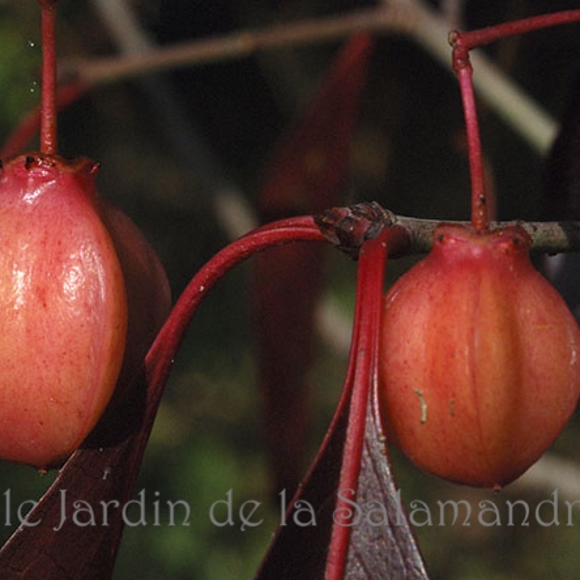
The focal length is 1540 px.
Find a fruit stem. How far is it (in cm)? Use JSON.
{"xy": [473, 133], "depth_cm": 6.8}
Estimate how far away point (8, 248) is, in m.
0.07
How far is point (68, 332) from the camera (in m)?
0.06
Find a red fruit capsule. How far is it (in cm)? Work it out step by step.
Position in the image: (21, 314)
Edge pixels: (8, 457), (34, 154)
Span in pixels = √((34 - 8)² + (457 - 154)²) = 304 px
Real span ≈ 1.3 cm
Depth = focal length × real span / span in pixels = 1540 × 1.3 / 304 = 6.6 cm
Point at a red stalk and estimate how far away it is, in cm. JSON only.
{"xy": [209, 280], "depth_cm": 7.0}
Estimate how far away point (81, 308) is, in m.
0.06
